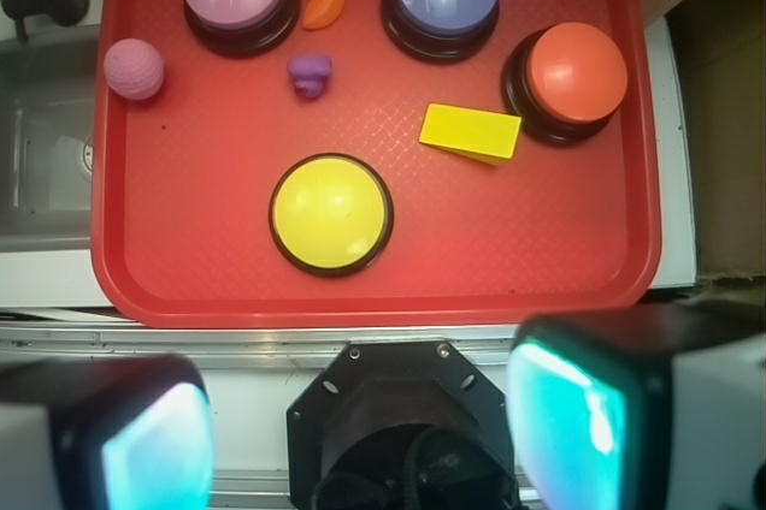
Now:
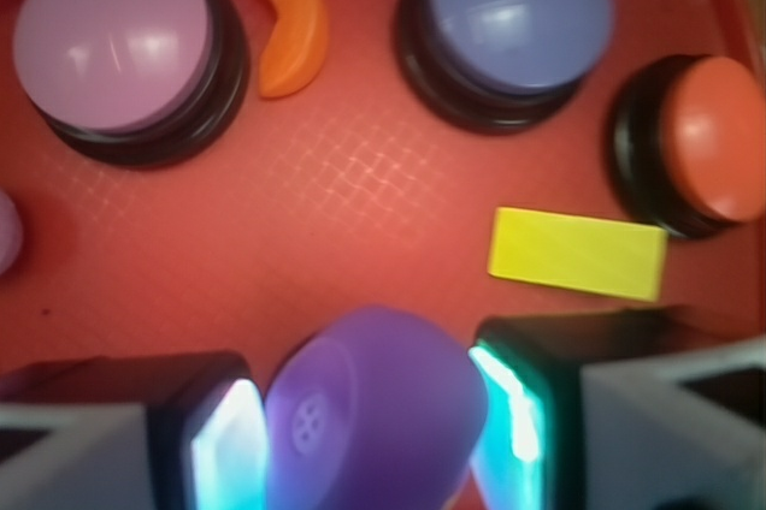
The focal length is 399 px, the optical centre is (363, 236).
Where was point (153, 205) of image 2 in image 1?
[235, 78]
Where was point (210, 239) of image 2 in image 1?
[262, 100]
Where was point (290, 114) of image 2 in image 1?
[317, 40]
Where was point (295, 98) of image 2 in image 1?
[321, 31]
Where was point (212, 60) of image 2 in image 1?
[280, 2]
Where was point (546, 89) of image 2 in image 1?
[454, 31]
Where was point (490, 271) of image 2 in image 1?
[420, 139]
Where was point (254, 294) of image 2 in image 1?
[282, 133]
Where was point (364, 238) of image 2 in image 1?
[348, 111]
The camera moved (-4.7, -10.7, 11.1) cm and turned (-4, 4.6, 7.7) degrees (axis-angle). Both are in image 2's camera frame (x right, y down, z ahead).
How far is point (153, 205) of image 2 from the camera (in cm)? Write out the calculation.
Match in image 1: (235, 78)
Lens distortion: small
With the camera's turn undone = (235, 78) rotated by (4, -4.6, -7.7) degrees = (171, 61)
Disparity in y = 61 - 205 = -144 px
Pixels from centre = 61 - 236 = -175 px
Depth = (focal length * move down - pixels from centre * move ahead) / disparity = (399 * (-10.7) - (-175) * 11.1) / (-144) = (-4269.3 - (-1942.5)) / (-144) = -2326.8 / (-144) = 16.2 cm
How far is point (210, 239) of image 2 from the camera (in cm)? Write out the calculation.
Match in image 1: (262, 100)
Lens distortion: small
With the camera's turn undone = (262, 100) rotated by (4, -4.6, -7.7) degrees = (204, 82)
Disparity in y = 82 - 239 = -157 px
Pixels from centre = 82 - 236 = -154 px
Depth = (focal length * move down - pixels from centre * move ahead) / disparity = (399 * (-10.7) - (-154) * 11.1) / (-157) = (-4269.3 - (-1709.4)) / (-157) = -2559.9 / (-157) = 16.3 cm
